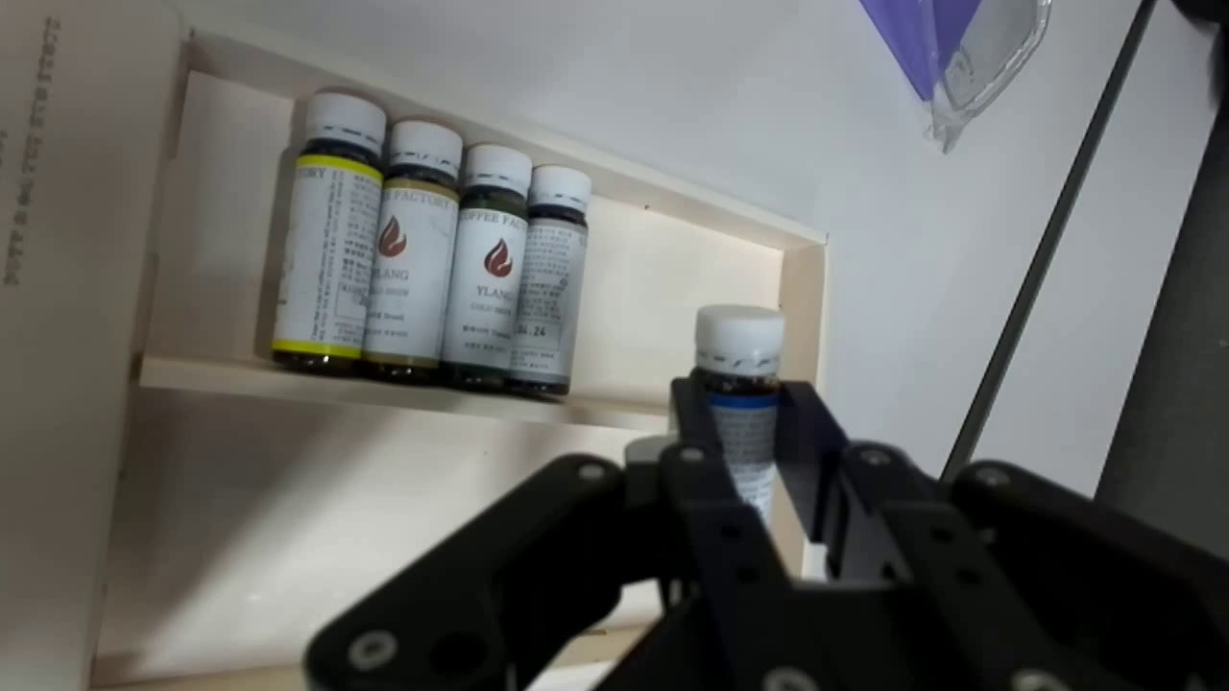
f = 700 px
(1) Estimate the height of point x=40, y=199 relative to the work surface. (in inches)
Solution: around 1.2 inches
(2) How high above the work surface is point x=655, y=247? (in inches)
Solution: around 0.0 inches
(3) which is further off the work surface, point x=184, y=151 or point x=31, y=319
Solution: point x=31, y=319
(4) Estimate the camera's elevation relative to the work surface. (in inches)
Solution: around 9.2 inches
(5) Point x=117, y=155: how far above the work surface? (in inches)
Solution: around 1.2 inches
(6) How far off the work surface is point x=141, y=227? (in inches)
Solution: around 1.1 inches
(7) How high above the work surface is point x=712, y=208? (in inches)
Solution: around 0.6 inches
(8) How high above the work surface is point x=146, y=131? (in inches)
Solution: around 1.2 inches
